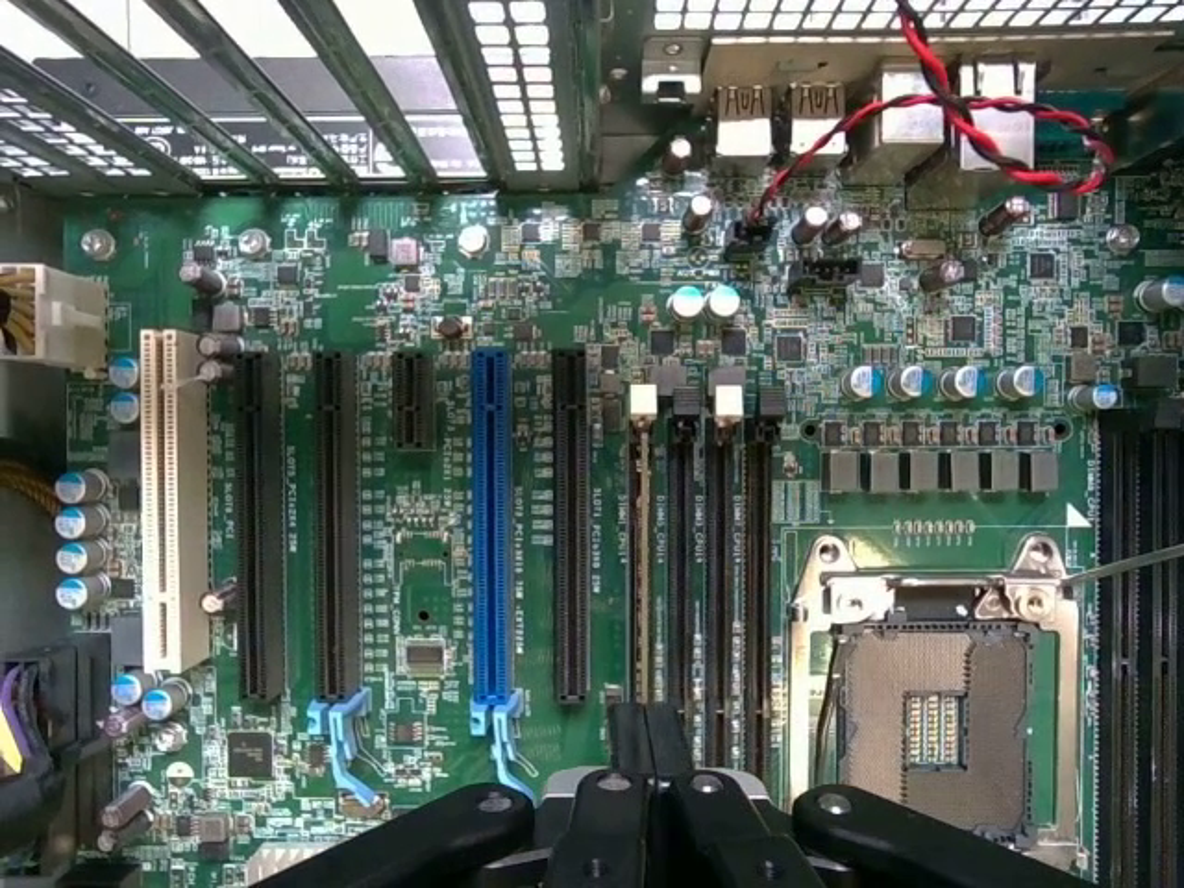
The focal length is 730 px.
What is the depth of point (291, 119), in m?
0.152
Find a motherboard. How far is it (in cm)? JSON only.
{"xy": [463, 472], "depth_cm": 19.4}
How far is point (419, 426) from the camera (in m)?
0.185
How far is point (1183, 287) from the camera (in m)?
0.183
